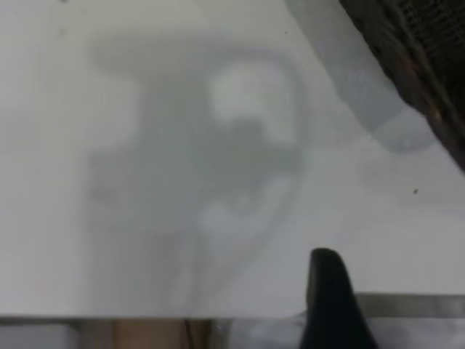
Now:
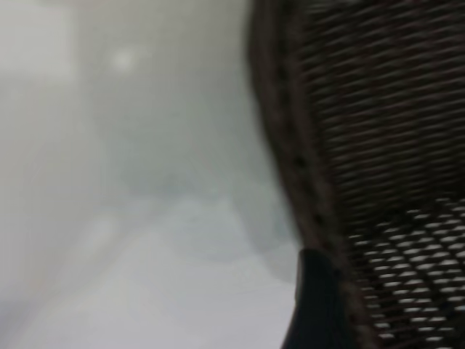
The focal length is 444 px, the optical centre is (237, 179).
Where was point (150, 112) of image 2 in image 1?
[253, 43]
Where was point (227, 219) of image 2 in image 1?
[331, 112]
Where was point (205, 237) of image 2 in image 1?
[318, 131]
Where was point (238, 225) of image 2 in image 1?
[341, 115]
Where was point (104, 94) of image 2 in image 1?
[220, 40]
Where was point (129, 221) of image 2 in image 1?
[259, 131]
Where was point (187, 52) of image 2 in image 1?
out of view
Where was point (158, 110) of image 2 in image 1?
[258, 40]
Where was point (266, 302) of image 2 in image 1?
[381, 175]
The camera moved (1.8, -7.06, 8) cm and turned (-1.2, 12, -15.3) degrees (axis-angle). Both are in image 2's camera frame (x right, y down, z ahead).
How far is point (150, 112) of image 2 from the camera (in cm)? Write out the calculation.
Same point in image 1: (253, 43)
Lens distortion: small
Corrected for the turn = (253, 43) rotated by (1.2, -12, 15.3) degrees = (198, 29)
Disparity in y = 29 - 112 = -83 px
Pixels from centre = 29 - 179 = -150 px
Depth = (focal length * move down - pixels from centre * move ahead) / disparity = (444 * (-7.06) - (-150) * 8) / (-83) = (-3134.64 - (-1200)) / (-83) = -1934.64 / (-83) = 23.3 cm
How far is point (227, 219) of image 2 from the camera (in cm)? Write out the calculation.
Same point in image 1: (331, 112)
Lens distortion: small
Corrected for the turn = (331, 112) rotated by (1.2, -12, 15.3) degrees = (253, 119)
Disparity in y = 119 - 219 = -100 px
Pixels from centre = 119 - 179 = -60 px
Depth = (focal length * move down - pixels from centre * move ahead) / disparity = (444 * (-7.06) - (-60) * 8) / (-100) = (-3134.64 - (-480)) / (-100) = -2654.64 / (-100) = 26.5 cm
